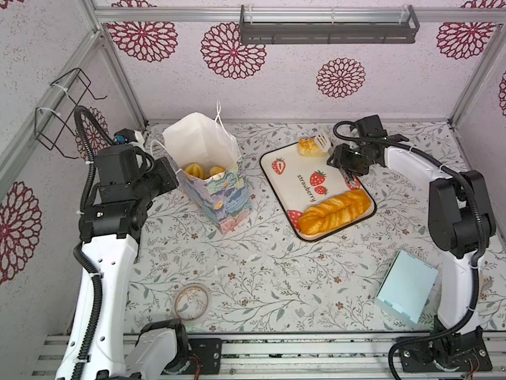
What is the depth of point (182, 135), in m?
0.896
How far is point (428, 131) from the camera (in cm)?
121.6
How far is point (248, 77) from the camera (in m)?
1.142
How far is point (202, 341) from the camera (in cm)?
77.2
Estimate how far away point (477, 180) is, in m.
0.574
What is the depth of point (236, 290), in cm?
85.6
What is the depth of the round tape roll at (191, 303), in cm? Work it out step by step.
Endpoints: (174, 303), (208, 303)
Physical size ~ 8.7 cm
Size in the image = 208 - 174 = 34 px
Focal length ~ 330 px
Depth = focal length * physical size / size in the image = 330 * 8.7 / 34 = 84.4 cm
